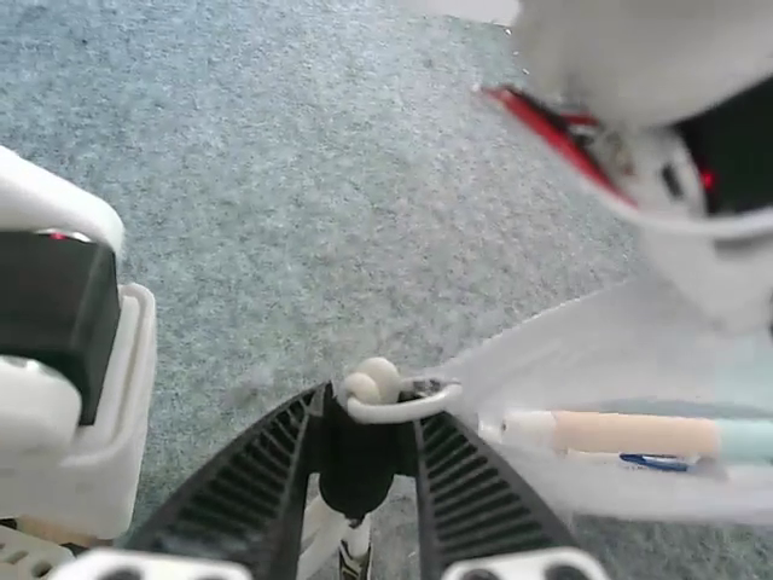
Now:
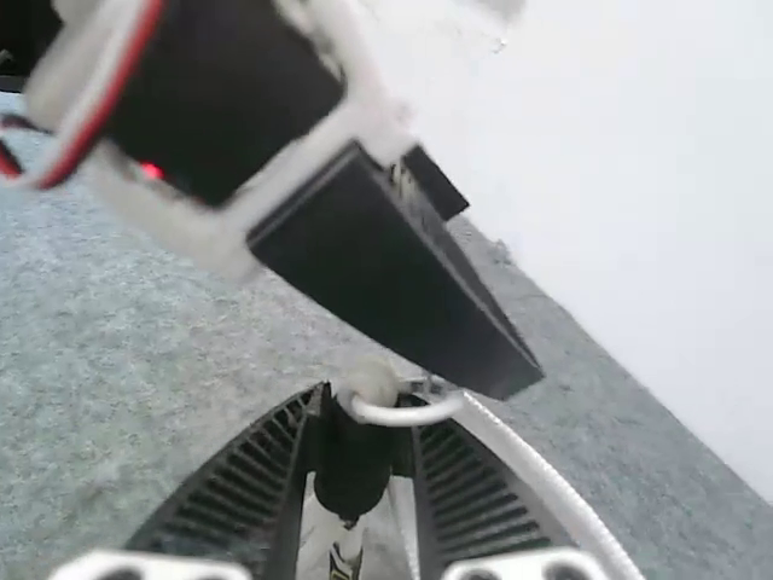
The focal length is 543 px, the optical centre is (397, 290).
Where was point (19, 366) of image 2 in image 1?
[185, 252]
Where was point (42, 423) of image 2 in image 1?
[204, 314]
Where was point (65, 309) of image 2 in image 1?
[229, 199]
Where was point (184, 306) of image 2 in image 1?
[342, 209]
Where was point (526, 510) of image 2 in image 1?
on the gripper
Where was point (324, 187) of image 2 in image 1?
moved
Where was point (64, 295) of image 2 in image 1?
[228, 183]
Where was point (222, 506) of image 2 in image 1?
on the gripper
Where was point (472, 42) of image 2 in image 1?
out of view
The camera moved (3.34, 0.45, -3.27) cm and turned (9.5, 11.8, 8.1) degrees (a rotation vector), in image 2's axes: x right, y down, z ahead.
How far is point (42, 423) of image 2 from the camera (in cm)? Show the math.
In image 1: (204, 314)
Lens distortion: small
Corrected for the turn = (204, 314) rotated by (-9.5, -11.8, -8.1) degrees = (72, 453)
Parallax in x = 72 − 42 = 30 px
Pixels from centre = 72 − 397 = -325 px
Depth = (focal length × move right − pixels from centre × move ahead) / parallax = (543 × 3.34 − (-325) × (-3.27)) / 30 = (1813.62 − 1062.75) / 30 = 750.87 / 30 = 25.0 cm
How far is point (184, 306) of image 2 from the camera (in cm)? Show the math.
In image 1: (342, 209)
Lens distortion: small
Corrected for the turn = (342, 209) rotated by (-9.5, -11.8, -8.1) degrees = (221, 315)
Parallax in x = 221 − 184 = 37 px
Pixels from centre = 221 − 397 = -176 px
Depth = (focal length × move right − pixels from centre × move ahead) / parallax = (543 × 3.34 − (-176) × (-3.27)) / 37 = (1813.62 − 575.52) / 37 = 1238.1 / 37 = 33.5 cm
